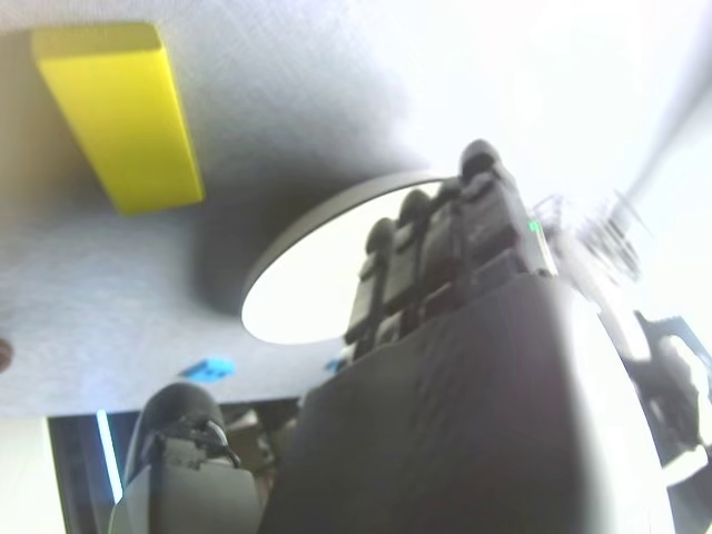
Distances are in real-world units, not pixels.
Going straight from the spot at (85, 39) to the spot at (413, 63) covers 12.0 centimetres.
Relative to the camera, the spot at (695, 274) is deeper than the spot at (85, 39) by 43.1 centimetres.
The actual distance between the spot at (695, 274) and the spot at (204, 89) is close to 64.9 centimetres.
